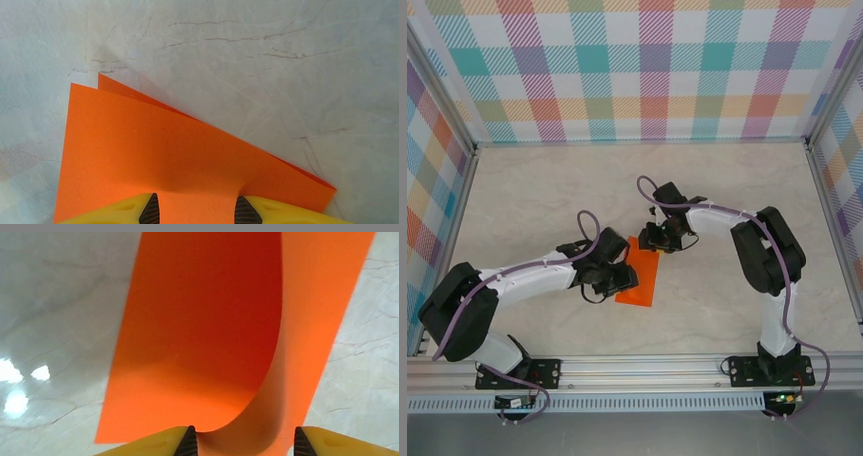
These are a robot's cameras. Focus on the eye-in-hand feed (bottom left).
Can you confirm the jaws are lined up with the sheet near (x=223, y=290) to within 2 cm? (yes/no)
No.
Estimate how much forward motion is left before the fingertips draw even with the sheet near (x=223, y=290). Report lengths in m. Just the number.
0.044
